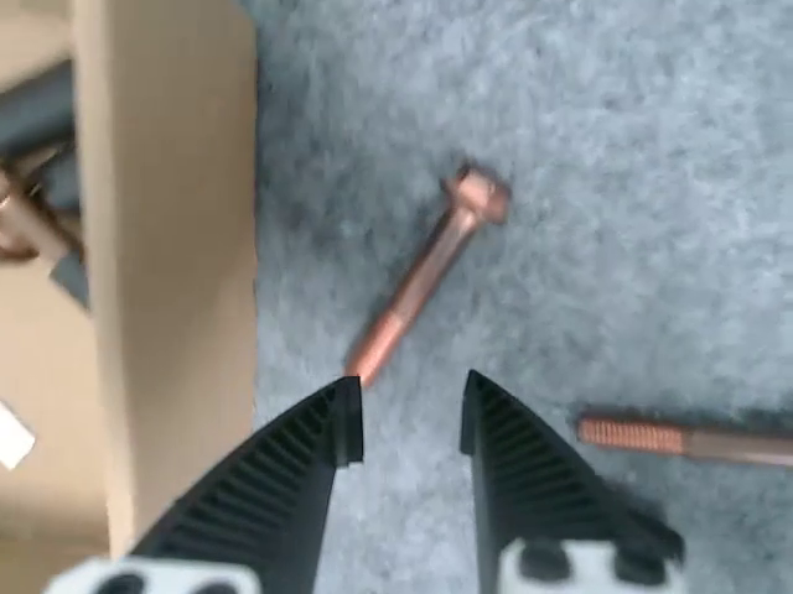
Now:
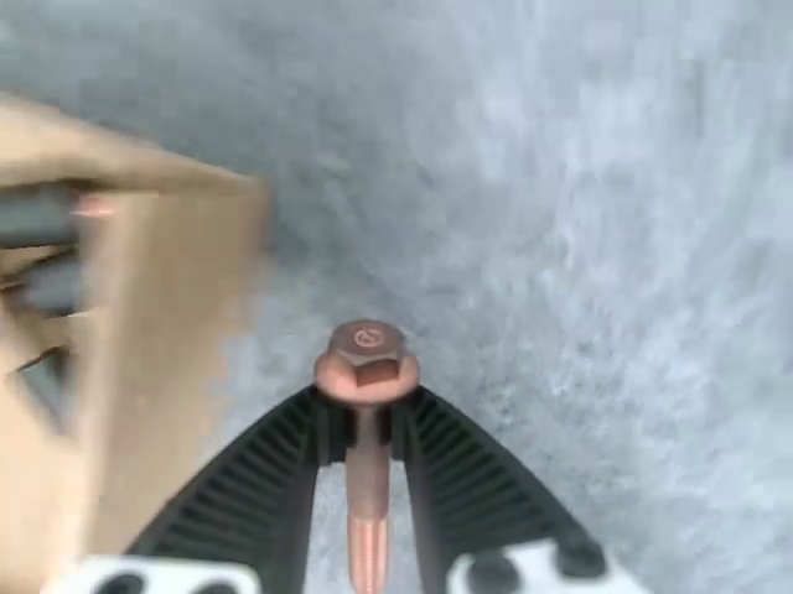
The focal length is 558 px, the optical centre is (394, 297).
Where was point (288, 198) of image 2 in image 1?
[267, 31]
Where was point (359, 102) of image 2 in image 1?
out of view
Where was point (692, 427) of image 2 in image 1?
[746, 164]
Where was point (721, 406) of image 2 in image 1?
[774, 132]
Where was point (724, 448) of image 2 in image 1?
[786, 179]
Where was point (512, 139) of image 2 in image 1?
out of view
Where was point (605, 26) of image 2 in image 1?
out of view
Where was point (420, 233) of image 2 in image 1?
[409, 28]
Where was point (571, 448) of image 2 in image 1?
[619, 223]
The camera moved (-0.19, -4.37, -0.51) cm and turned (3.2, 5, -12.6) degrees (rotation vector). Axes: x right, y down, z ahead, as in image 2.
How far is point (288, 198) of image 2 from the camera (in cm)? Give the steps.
Match in image 1: (267, 31)
Lens distortion: small
Without the rotation = (267, 31) rotated by (-3.2, -5, 12.6) degrees = (277, 37)
Shift in y = 37 - 198 = -161 px
Pixels from centre = 37 - 297 = -260 px
Depth = (focal length * move down - pixels from centre * move ahead) / shift = (558 * (-4.37) - (-260) * (-0.51)) / (-161) = (-2438.46 - 132.6) / (-161) = -2571.06 / (-161) = 16.0 cm
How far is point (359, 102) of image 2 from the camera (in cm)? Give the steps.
Match in image 1: out of view, so can't triangulate
Depth by eye: about 15.2 cm
